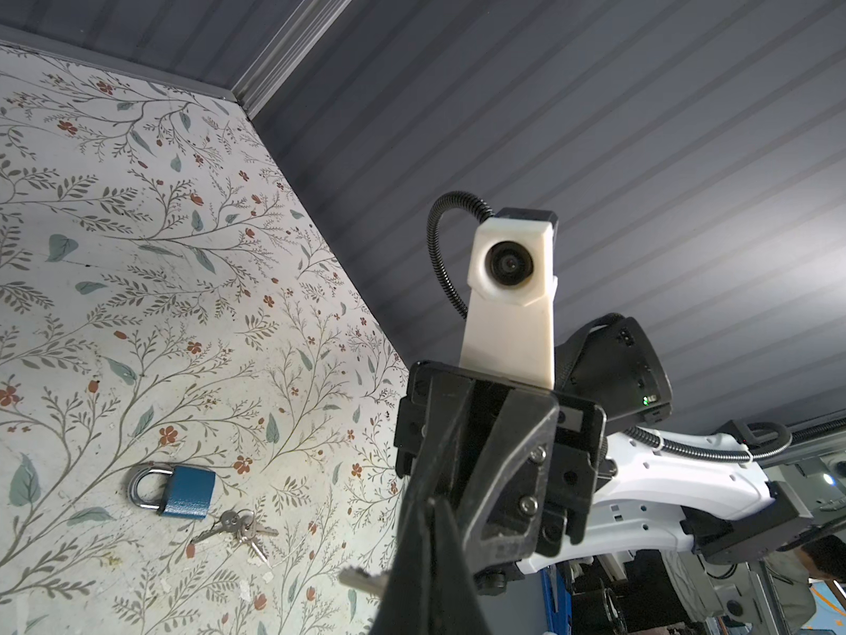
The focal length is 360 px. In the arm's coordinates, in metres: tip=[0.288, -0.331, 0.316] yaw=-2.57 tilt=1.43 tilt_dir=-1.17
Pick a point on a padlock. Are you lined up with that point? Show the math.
Padlock: at (188, 492)
Spot straight below the gripper: below the picture
Offset right in the picture ~ 0.029 m
Offset up in the picture ~ 0.110 m
Picture right, in the arm's axes = (cos(yaw), sin(yaw)) = (cos(-2.57), sin(-2.57)) = (-0.841, -0.541)
Picture up, in the arm's axes = (-sin(yaw), cos(yaw)) = (0.541, -0.841)
Move = offset right * picture right + offset up * picture up = 0.029 * (-0.841, -0.541) + 0.110 * (0.541, -0.841) = (0.035, -0.108) m
Goal = tip + move = (0.288, -0.331) + (0.035, -0.108) = (0.323, -0.439) m
Distance to move = sqrt(0.035**2 + (-0.108)**2) = 0.114 m
Lined up (within 0.02 m)? 0.114 >= 0.02, so no
